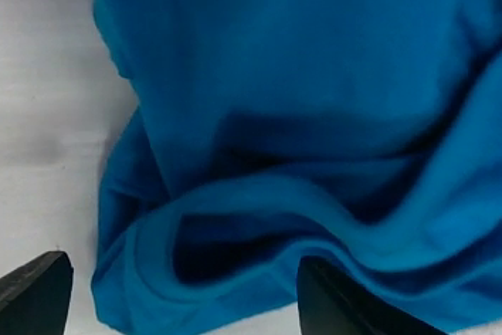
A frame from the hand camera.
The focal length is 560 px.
> distance left right from fingers to the t-shirt at 349,67? Use inches.
1.7 right
> The t-shirt at 349,67: still ahead of the fingertips after they advance 2.5 inches in the direction they face?
no
